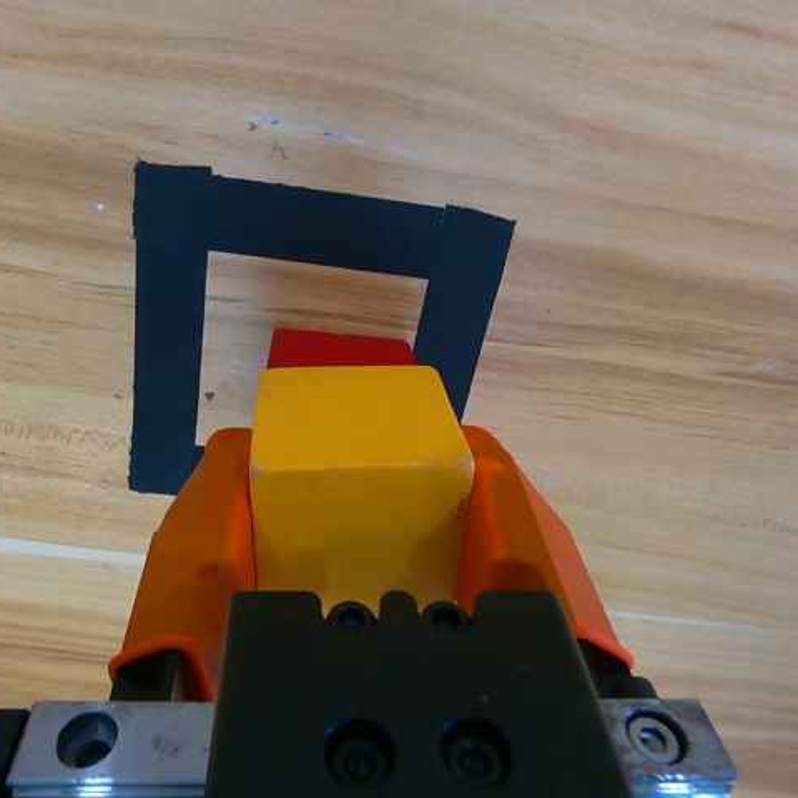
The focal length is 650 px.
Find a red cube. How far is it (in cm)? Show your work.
Pixel: (339, 349)
Opposite edges: (269, 349), (409, 345)
Size in pixels = √((409 − 269)² + (349 − 345)²) = 140 px
Actual size ≈ 4.1 cm
Distance from the camera = focal length × actual size / size in pixels = 650 × 4.1 / 140 = 19.0 cm
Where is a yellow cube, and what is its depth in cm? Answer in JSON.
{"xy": [358, 472], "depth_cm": 11.6}
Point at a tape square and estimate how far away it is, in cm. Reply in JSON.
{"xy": [167, 316], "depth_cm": 18.9}
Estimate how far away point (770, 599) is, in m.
0.235
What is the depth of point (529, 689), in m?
0.071
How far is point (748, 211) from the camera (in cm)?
17.5
